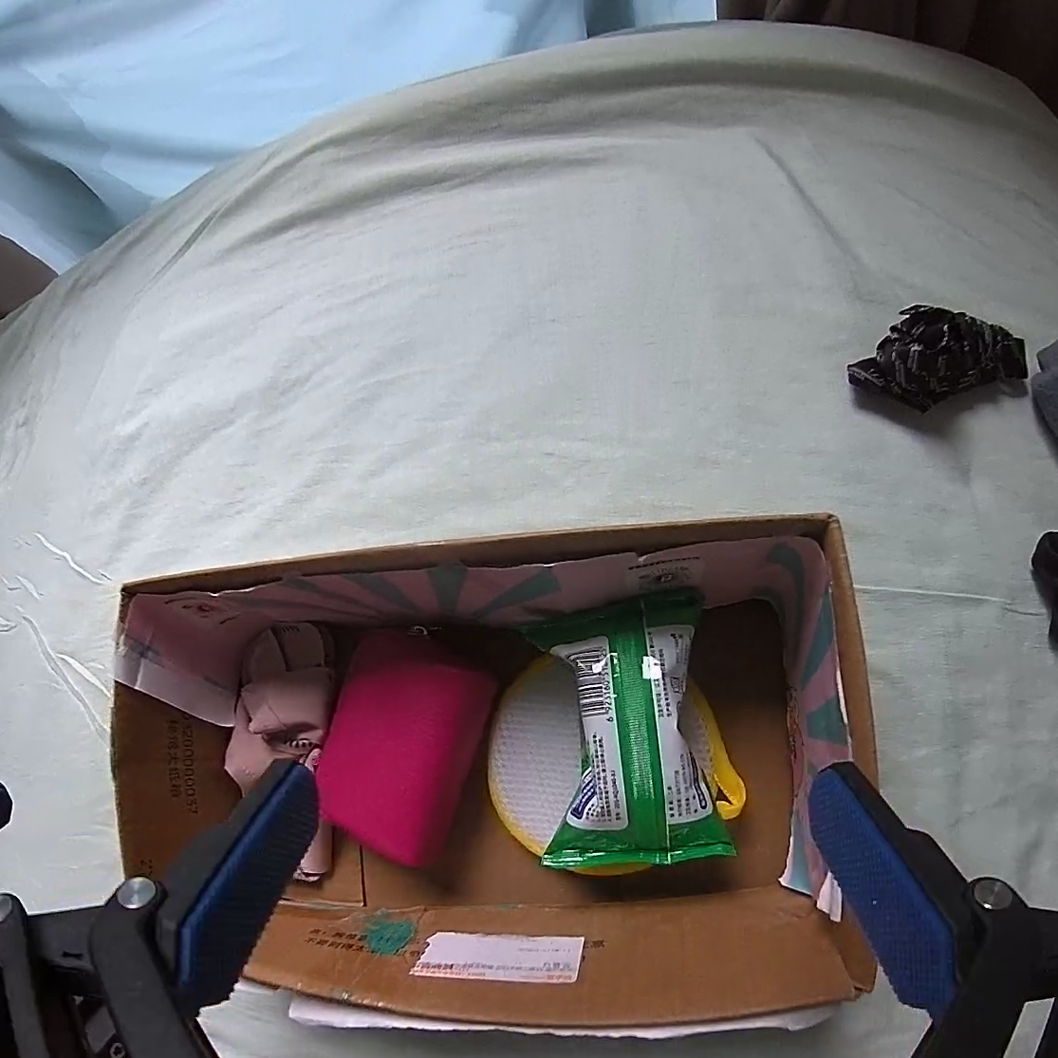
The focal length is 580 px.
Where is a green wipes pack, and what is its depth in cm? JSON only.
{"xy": [640, 805], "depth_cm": 20.2}
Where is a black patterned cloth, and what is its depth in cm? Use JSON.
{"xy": [936, 355], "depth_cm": 22.8}
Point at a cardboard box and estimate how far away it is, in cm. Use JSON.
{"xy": [698, 941], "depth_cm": 19.0}
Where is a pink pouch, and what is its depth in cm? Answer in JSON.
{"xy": [408, 723], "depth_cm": 24.2}
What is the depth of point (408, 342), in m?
0.33
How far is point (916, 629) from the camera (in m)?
0.24
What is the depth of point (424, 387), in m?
0.32
